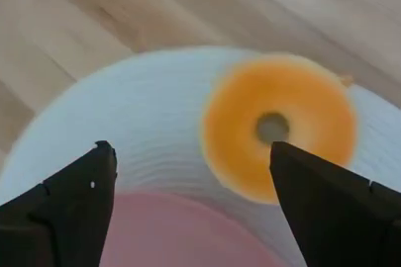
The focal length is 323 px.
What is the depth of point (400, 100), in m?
0.174
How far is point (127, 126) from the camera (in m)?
0.224
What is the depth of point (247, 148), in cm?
17.7
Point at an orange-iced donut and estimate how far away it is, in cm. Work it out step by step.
Pixel: (278, 128)
Opposite edges: (207, 161), (343, 86)
Apparent size = √((343 − 207)² + (161 − 86)²) = 155 px
Physical size ≈ 7.9 cm
Distance = focal length × physical size ÷ apparent size = 323 × 7.9 ÷ 155 = 16.5 cm
